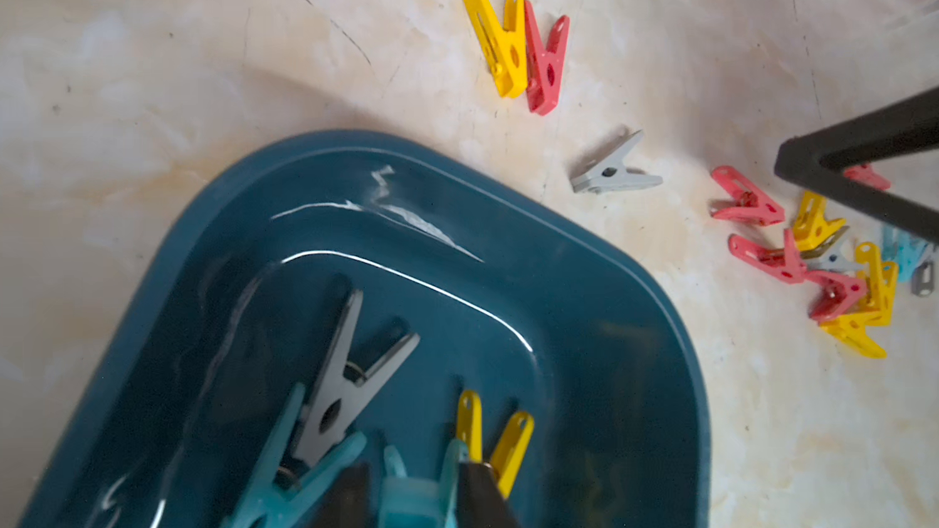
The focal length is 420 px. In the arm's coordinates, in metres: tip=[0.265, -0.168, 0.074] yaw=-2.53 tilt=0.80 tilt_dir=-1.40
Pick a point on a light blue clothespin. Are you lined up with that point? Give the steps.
Light blue clothespin: at (414, 527)
Going straight down, the gripper lands at: (410, 486)
Gap right in the image ≈ -0.005 m
Gap up in the image ≈ -0.003 m
Image right, in the arm's axes = (cos(yaw), sin(yaw)) = (cos(-2.53), sin(-2.53)) = (-0.819, -0.574)
Image up, in the arm's axes = (-sin(yaw), cos(yaw)) = (0.574, -0.819)
Move = gap right × image right + gap up × image up = -0.005 × (-0.819, -0.574) + (-0.003) × (0.574, -0.819) = (0.002, 0.005) m
Goal = tip + move = (0.265, -0.168) + (0.002, 0.005) = (0.267, -0.163) m
Distance to move = √(0.002² + 0.005²) = 0.005 m
Lined up (within 0.02 m)? 0.005 < 0.02, so yes
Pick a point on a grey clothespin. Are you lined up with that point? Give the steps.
Grey clothespin: at (349, 384)
Going straight down, the gripper lands at: (410, 486)
Gap right in the image ≈ -0.001 m
Gap up in the image ≈ 0.018 m
Image right, in the arm's axes = (cos(yaw), sin(yaw)) = (cos(-2.53), sin(-2.53)) = (-0.819, -0.574)
Image up, in the arm's axes = (-sin(yaw), cos(yaw)) = (0.574, -0.819)
Move = gap right × image right + gap up × image up = -0.001 × (-0.819, -0.574) + 0.018 × (0.574, -0.819) = (0.011, -0.014) m
Goal = tip + move = (0.265, -0.168) + (0.011, -0.014) = (0.276, -0.182) m
Distance to move = √(0.011² + (-0.014)²) = 0.018 m
Lined up (within 0.02 m)? 0.018 < 0.02, so yes
